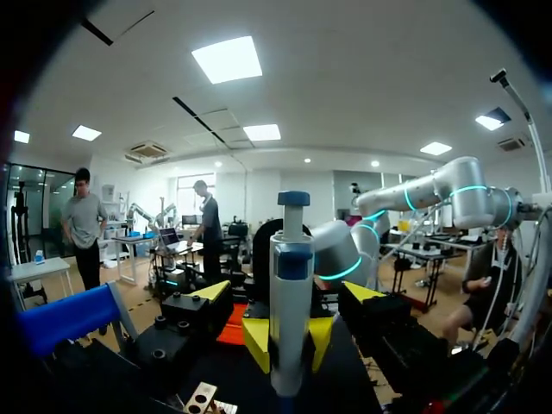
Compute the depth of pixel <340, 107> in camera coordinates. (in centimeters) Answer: 217.0 centimeters.
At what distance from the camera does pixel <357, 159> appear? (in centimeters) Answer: 417.3 centimeters.
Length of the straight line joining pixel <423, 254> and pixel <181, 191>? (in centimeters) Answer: 659.8 centimeters.
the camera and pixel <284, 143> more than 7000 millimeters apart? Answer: No.
